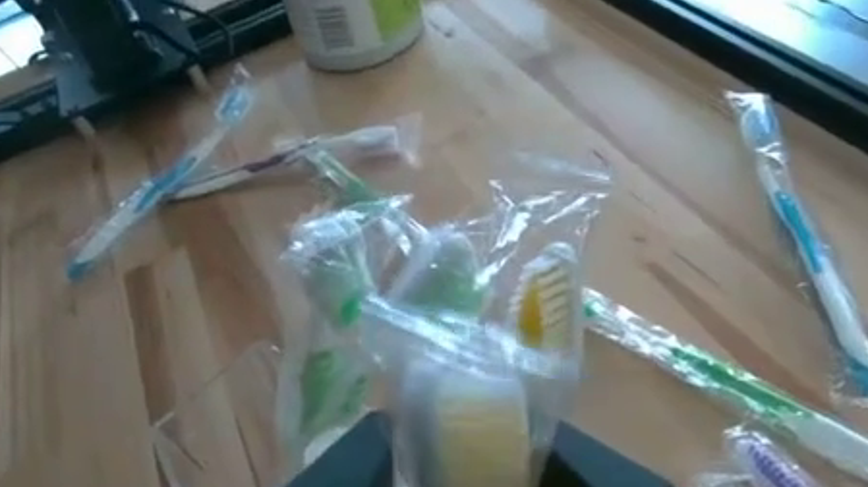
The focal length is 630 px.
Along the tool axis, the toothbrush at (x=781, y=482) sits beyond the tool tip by 10.5 cm.
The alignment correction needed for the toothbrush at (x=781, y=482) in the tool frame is 13.3 cm to the right and 8.4 cm down.
